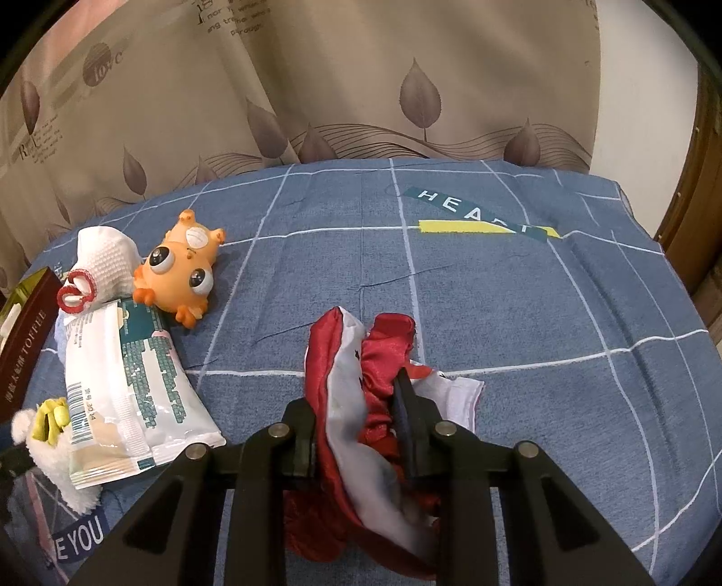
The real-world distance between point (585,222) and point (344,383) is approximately 30 cm.
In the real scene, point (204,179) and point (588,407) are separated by 49 cm, point to point.
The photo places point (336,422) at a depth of 8 cm.
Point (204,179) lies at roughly 33 cm from the camera.
